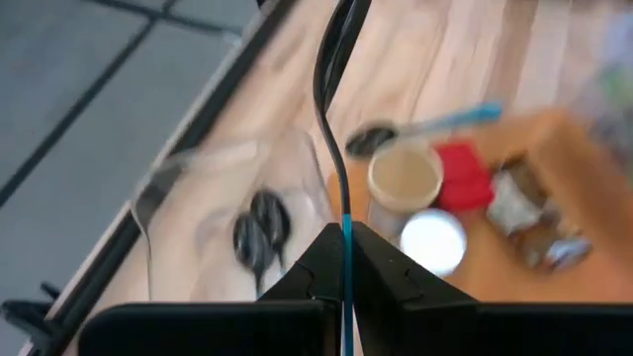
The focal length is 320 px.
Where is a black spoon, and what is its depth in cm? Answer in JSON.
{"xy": [251, 243], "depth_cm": 34.0}
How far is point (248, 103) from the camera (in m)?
0.452
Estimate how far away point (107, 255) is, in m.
0.367
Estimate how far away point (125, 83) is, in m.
1.744
